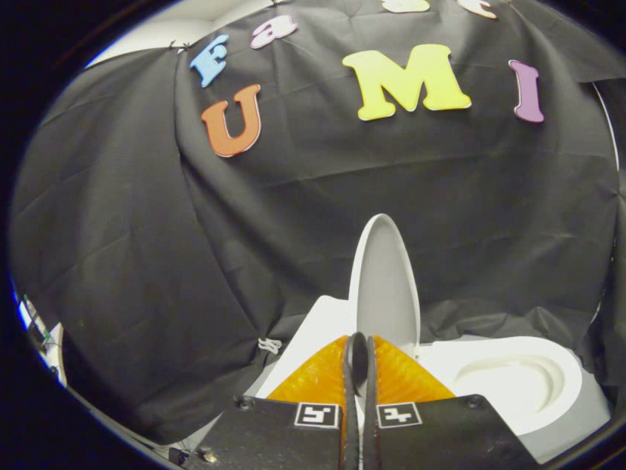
### What distance is the surface at (552, 276) from the camera at?
Approximately 62.3cm.

### Let me check the distance from the surface at (552, 276) to the toilet seat at (512, 378).
Approximately 73.0cm.

### What's the distance from my viewpoint to the surface at (234, 246)?
Approximately 111.5cm.

### Which one is more in the foreground, the surface at (472, 119) or the toilet seat at (512, 378)?
The toilet seat at (512, 378).

### The surface at (327, 117) vs the surface at (529, 372): how much deeper into the scene is the first?
Approximately 47.6cm.

### Which is further off, the surface at (215, 190) or the surface at (455, 191)?
The surface at (215, 190).

